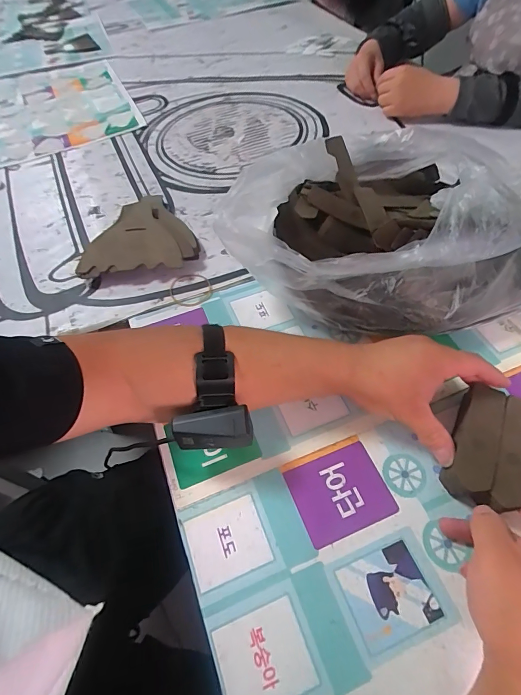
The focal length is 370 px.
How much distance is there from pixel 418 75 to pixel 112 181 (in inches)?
23.17

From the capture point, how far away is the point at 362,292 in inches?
16.06

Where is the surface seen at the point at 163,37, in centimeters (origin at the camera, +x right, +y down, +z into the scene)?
(-30.2, -96.3, 116.0)

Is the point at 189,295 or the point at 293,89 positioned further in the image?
the point at 293,89

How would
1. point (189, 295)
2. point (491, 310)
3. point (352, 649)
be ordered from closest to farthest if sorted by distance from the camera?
point (352, 649) → point (491, 310) → point (189, 295)

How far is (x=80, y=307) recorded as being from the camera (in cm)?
51.1

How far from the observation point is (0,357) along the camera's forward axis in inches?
11.53

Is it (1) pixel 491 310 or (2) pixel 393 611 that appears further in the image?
(1) pixel 491 310

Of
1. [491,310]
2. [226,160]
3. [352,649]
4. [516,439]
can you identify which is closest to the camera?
[352,649]

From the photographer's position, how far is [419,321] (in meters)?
0.407

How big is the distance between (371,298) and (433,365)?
0.105 meters

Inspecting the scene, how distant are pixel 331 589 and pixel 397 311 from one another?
0.275 meters

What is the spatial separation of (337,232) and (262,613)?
0.421m

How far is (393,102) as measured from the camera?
2.356 feet

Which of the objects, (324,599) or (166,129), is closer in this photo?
(324,599)

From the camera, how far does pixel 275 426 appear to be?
1.291ft

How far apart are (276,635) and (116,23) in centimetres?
184.8

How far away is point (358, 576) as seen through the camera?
12.52 inches

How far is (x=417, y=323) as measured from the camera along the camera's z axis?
0.411 m

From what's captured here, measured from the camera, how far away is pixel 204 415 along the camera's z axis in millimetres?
337

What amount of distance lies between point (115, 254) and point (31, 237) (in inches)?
8.27

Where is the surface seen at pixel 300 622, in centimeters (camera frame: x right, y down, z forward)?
(3.2, 22.2, 30.2)

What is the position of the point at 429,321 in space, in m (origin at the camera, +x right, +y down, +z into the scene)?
(0.184, -0.029, 0.408)
